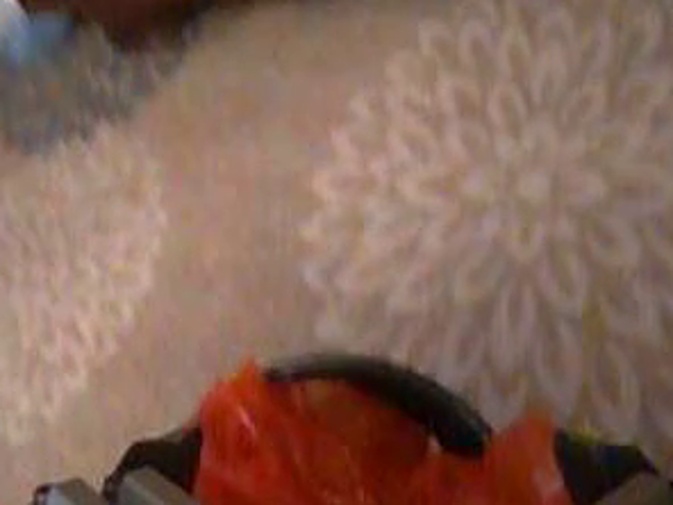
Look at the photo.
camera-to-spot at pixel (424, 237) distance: 0.68 metres
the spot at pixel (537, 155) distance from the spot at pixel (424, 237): 0.12 metres
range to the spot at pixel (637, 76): 0.69 metres
